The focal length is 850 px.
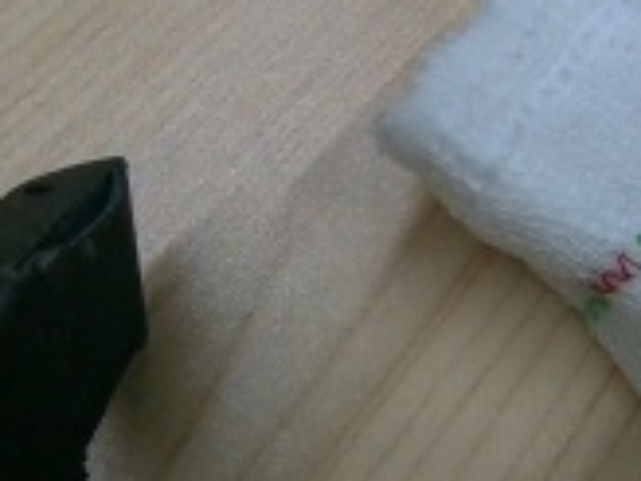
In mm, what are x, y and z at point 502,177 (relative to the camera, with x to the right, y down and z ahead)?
(18, -6, 81)

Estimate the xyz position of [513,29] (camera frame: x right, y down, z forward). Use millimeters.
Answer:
(21, -23, 90)

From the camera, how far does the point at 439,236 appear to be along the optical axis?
0.352 ft

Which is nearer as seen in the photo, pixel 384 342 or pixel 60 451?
pixel 60 451

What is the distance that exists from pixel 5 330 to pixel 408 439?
1.95 inches

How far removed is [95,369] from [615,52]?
62 millimetres

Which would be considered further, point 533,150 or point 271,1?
point 271,1

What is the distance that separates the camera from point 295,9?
0.12 metres

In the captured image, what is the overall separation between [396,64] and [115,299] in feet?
0.17

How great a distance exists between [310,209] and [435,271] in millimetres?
18

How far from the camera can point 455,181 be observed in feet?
0.28

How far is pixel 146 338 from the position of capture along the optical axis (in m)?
0.10

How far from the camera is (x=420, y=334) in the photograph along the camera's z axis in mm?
103

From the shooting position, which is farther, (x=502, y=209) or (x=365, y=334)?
(x=365, y=334)

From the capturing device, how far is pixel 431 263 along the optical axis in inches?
4.18

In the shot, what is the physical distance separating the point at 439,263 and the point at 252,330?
0.03 metres

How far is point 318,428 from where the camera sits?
0.329 ft

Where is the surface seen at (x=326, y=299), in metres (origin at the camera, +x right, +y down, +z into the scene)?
(0.001, 0.007, 0.105)

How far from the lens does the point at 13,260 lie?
0.07 m

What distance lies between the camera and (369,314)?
0.10 metres
